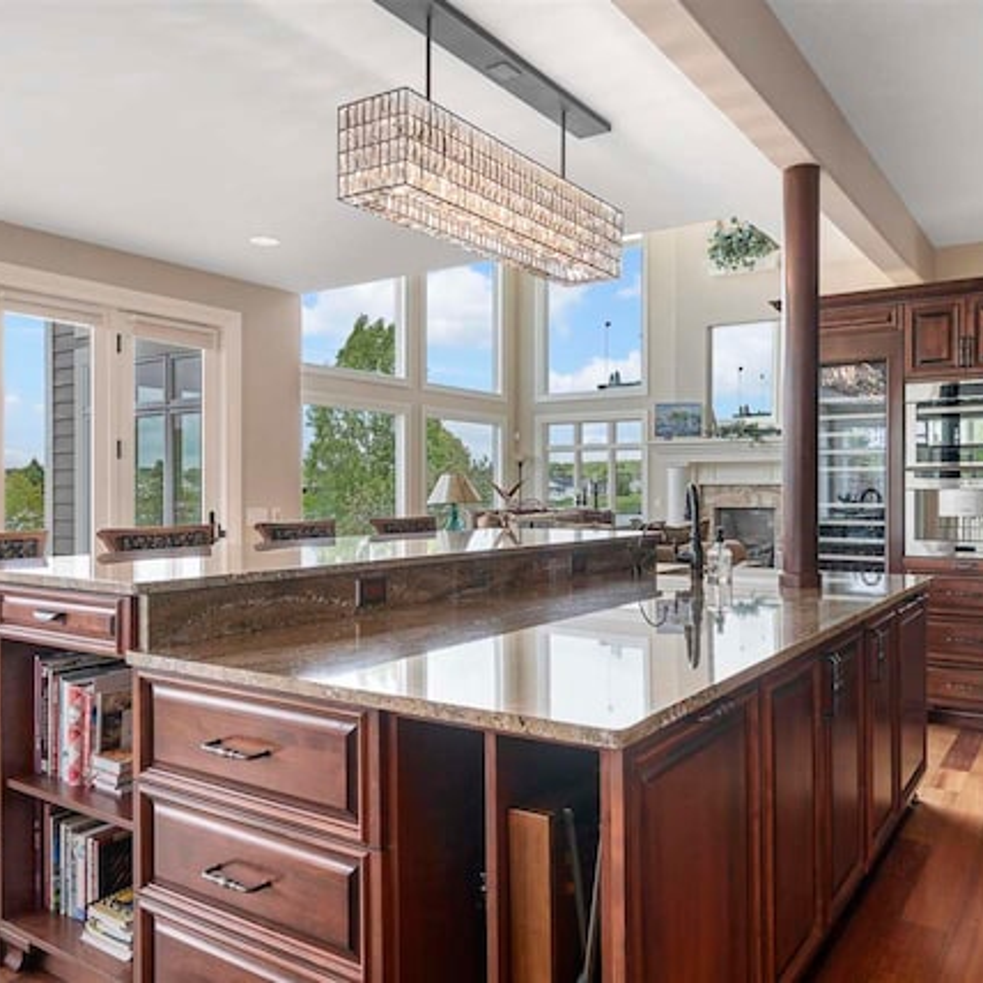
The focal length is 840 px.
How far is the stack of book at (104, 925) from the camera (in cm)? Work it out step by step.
Edges: (124, 888), (124, 962)
Real span ≈ 17.5 cm
Span in pixels = 962 - 888 = 74 px
Distance = focal length · real span / span in pixels = 840 · 17.5 / 74 = 198.6 cm
